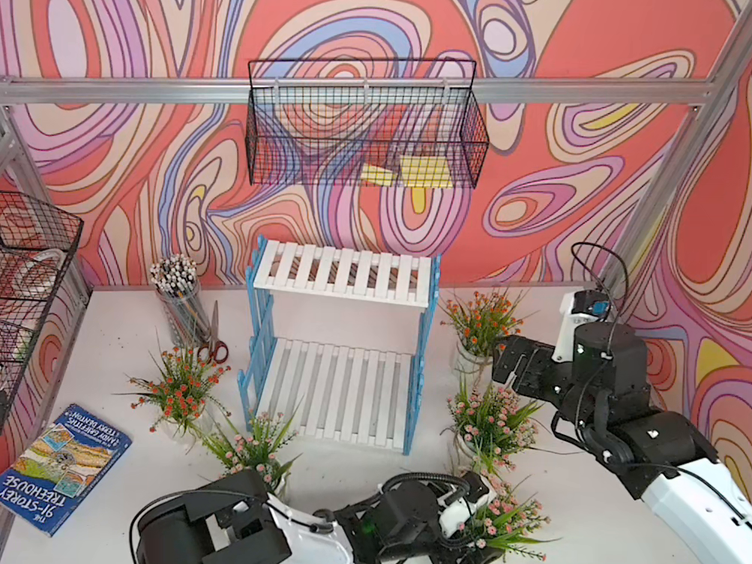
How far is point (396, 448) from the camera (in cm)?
96.1
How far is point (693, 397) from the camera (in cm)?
99.6
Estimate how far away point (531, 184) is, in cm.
108.8
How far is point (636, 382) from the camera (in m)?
0.554
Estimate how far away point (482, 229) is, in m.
1.169
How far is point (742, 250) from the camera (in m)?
0.879
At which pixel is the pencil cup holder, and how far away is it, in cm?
(173, 277), 98.6 cm
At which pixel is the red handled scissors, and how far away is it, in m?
(216, 351), 1.111 m
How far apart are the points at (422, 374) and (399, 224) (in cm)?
35.9
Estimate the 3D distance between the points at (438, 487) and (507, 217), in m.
0.615
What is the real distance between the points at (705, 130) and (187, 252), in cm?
100.6
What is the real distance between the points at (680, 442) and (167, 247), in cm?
99.0
